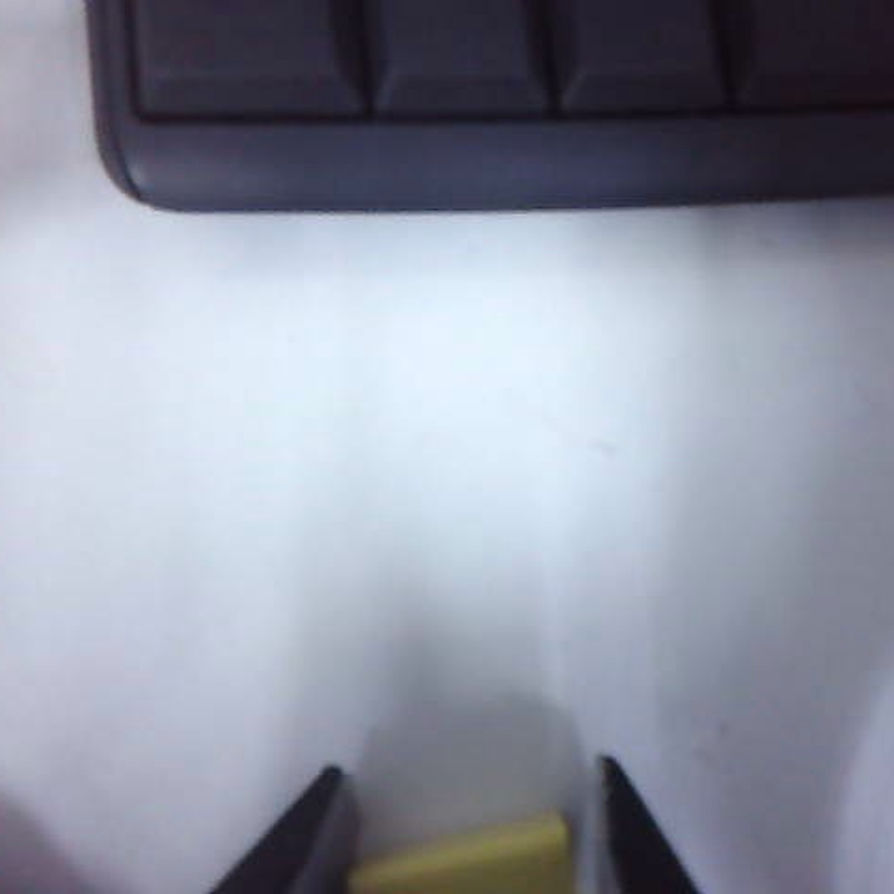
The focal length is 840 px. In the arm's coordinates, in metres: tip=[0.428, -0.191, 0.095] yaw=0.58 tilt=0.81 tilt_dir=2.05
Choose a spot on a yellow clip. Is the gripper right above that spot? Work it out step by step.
Yellow clip: at (462, 859)
Going straight down, the gripper lands at: (472, 777)
Error right in the image ~ 0.000 m
Error up in the image ~ -0.008 m
Image right, in the arm's axes = (cos(yaw), sin(yaw)) = (cos(0.58), sin(0.58)) = (0.836, 0.548)
Image up, in the arm's axes = (-sin(yaw), cos(yaw)) = (-0.548, 0.836)
Move = error right * image right + error up * image up = 0.000 * (0.836, 0.548) + (-0.008) * (-0.548, 0.836) = (0.004, -0.007) m
New position = tip + move = (0.428, -0.191) + (0.004, -0.007) = (0.432, -0.198) m
Distance to move = sqrt(0.004**2 + (-0.007)**2) = 0.008 m
Lined up (within 0.02 m)? 0.008 < 0.02, so yes
